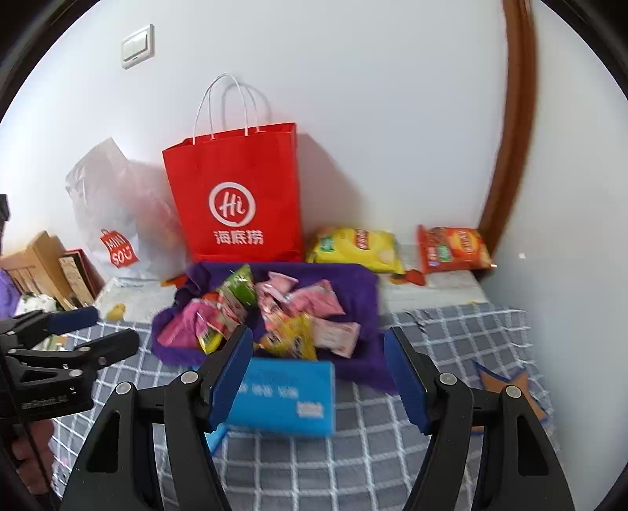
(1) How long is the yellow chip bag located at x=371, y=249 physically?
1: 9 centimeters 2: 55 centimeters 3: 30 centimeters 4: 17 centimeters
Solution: 4
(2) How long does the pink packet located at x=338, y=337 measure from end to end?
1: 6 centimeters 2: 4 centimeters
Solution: 1
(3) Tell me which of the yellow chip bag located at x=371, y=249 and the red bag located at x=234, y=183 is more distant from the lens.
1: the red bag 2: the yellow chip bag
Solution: 2
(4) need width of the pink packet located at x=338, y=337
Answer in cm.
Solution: 4 centimeters
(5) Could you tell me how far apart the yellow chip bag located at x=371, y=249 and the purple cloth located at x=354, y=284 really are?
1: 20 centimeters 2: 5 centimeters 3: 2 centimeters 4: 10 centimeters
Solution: 4
